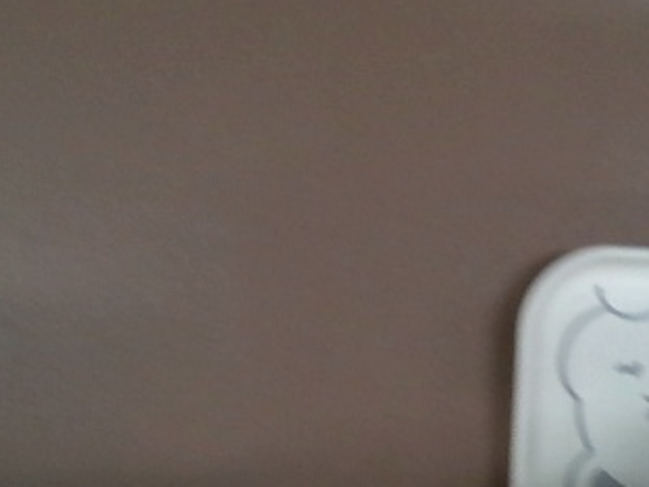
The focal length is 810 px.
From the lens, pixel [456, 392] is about 0.291 m away.
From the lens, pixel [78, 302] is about 0.301 m away.
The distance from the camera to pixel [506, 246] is 0.296 m.
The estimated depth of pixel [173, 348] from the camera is 0.298 m.
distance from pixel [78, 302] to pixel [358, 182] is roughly 0.111 m
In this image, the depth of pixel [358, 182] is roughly 0.301 m.
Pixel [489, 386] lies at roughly 0.291 m from the camera.
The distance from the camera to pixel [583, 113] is 0.299 m.
